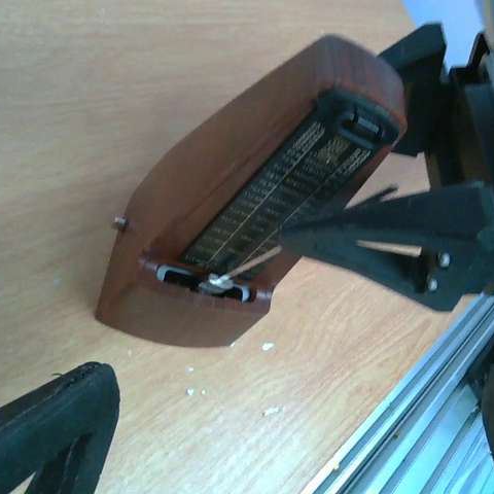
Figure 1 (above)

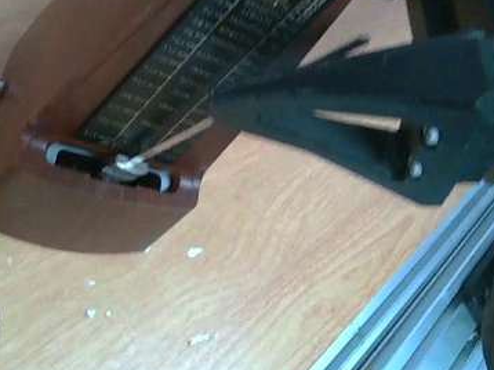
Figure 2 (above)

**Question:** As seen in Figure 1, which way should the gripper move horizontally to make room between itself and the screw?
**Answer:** left

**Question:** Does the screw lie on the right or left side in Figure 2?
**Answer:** right

